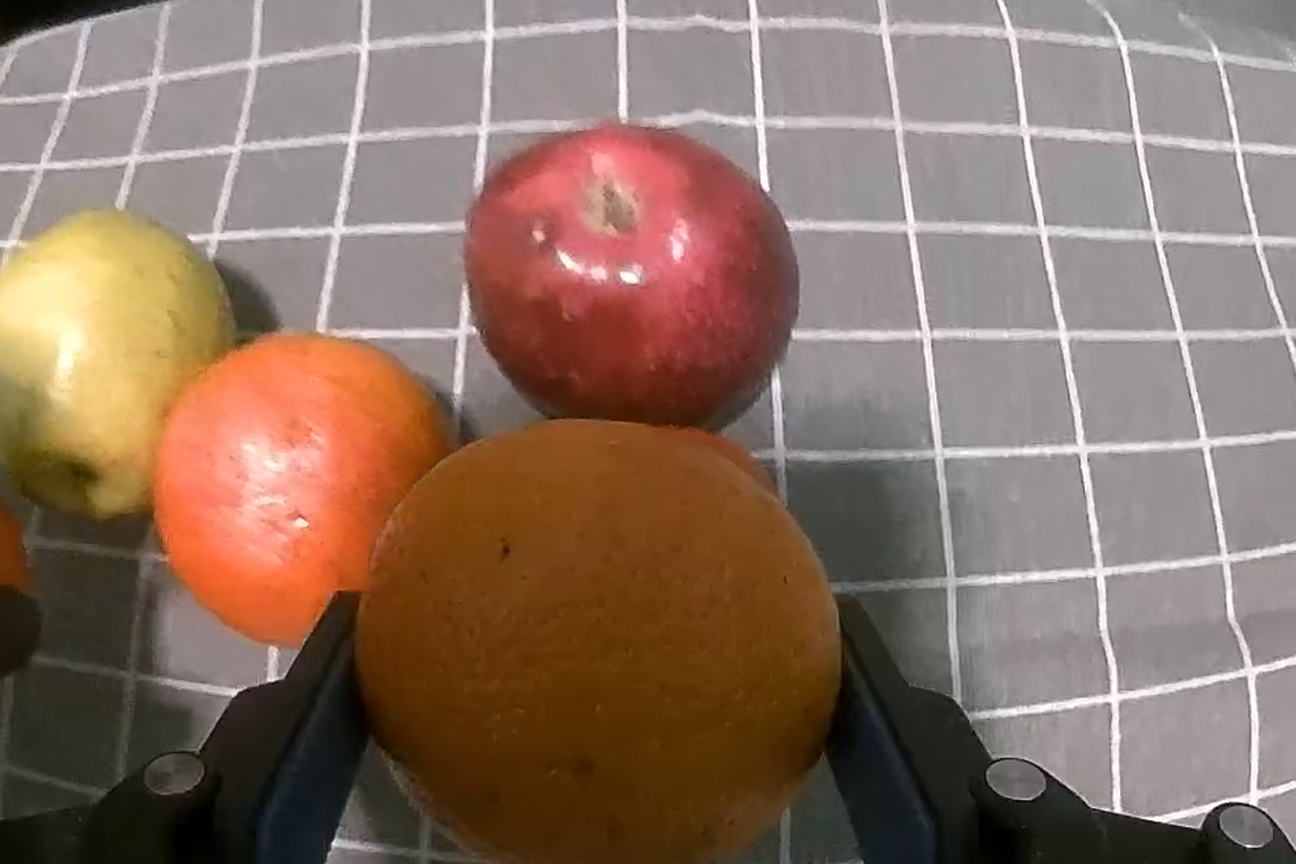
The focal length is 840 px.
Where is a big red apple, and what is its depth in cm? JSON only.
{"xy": [626, 260], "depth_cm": 15.7}
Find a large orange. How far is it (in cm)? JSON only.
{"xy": [596, 624], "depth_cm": 8.3}
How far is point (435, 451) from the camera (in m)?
0.164
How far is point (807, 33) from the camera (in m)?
0.226
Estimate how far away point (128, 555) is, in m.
0.194
